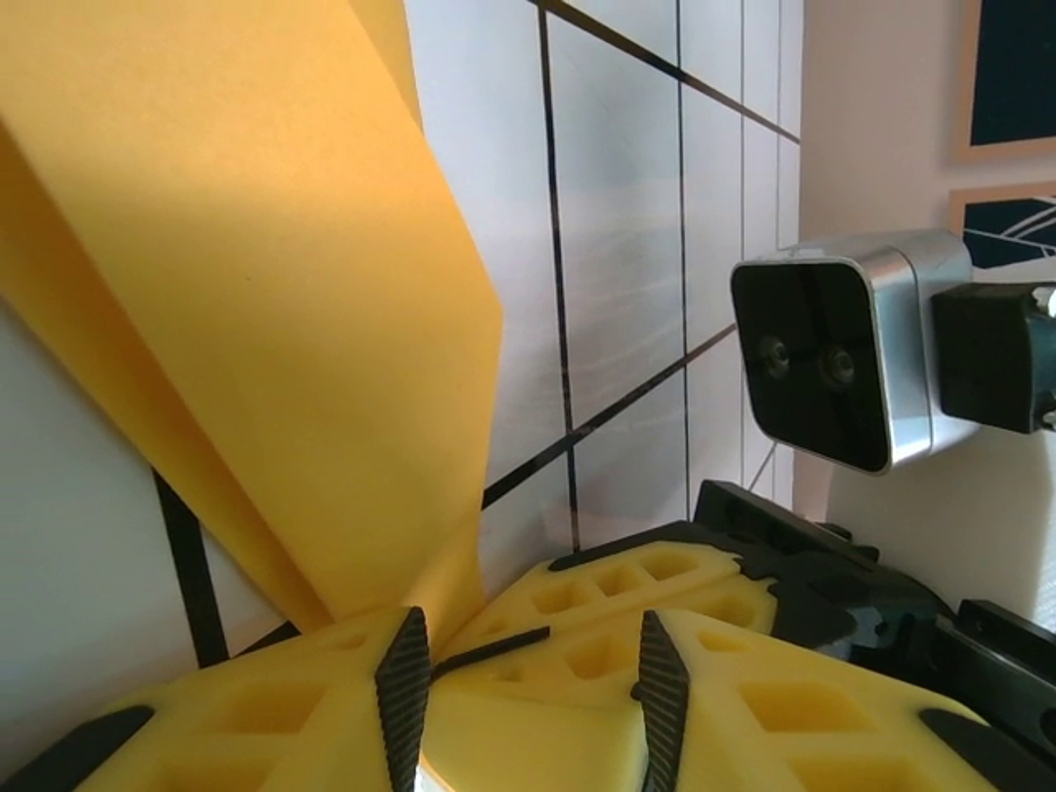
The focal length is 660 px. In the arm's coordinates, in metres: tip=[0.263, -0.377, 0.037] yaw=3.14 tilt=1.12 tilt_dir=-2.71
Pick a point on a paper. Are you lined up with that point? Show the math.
Paper: pixel (248, 297)
Going straight down, the gripper lands at: (421, 610)
Error right in the image ≈ -0.034 m
Error up in the image ≈ 0.046 m
Image right, in the arm's axes = (cos(yaw), sin(yaw)) = (cos(3.14), sin(3.14)) = (-1.000, 0.002)
Image up, in the arm's axes = (-sin(yaw), cos(yaw)) = (-0.002, -1.000)
Move = error right * image right + error up * image up = -0.034 * (-1.000, 0.002) + 0.046 * (-0.002, -1.000) = (0.034, -0.046) m
Goal = tip + move = (0.263, -0.377) + (0.034, -0.046) = (0.297, -0.423) m
Distance to move = sqrt(0.034^2 + (-0.046)^2) = 0.057 m
Lined up (within 0.02 m)? 0.057 >= 0.02, so no
